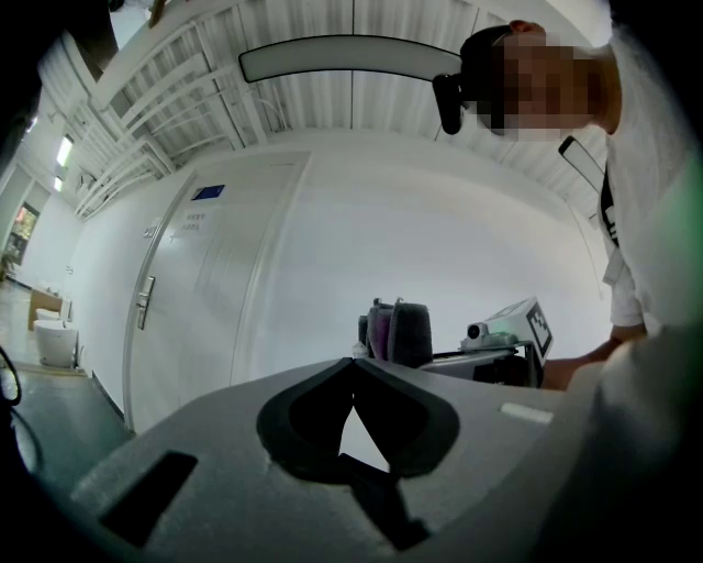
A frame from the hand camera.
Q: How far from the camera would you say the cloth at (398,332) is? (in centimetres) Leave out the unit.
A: 13.4
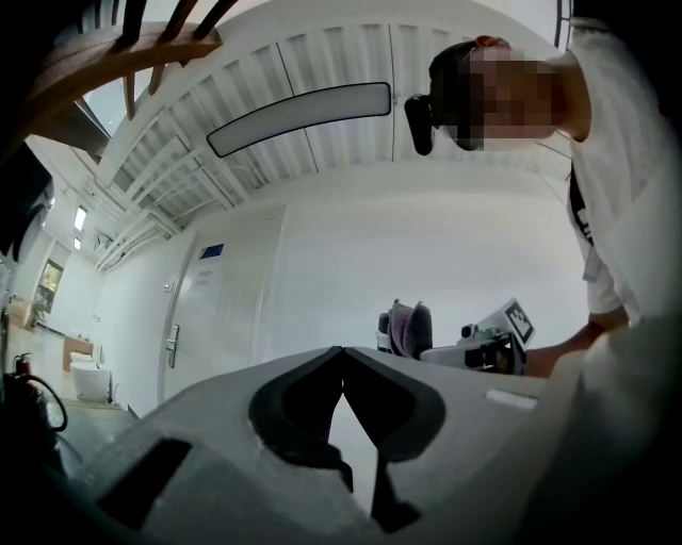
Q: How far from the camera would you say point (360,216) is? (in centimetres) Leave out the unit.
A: 106.9
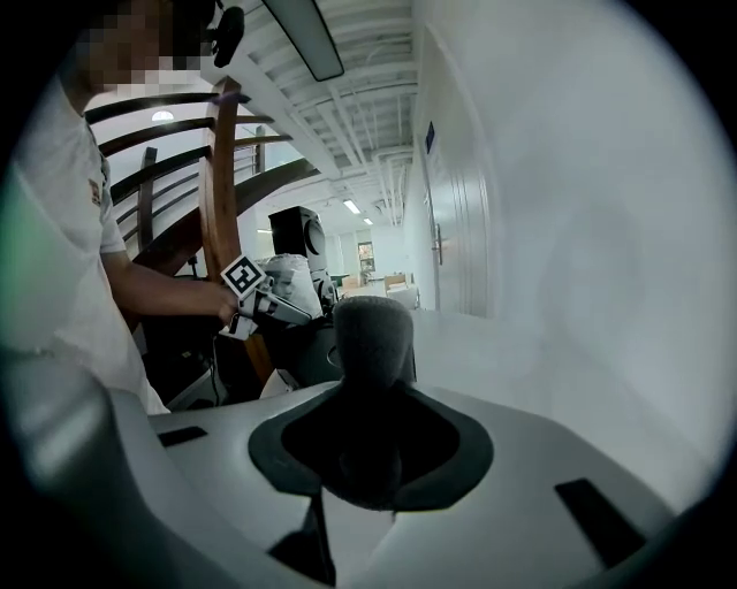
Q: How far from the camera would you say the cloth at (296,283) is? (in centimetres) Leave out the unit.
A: 135.1
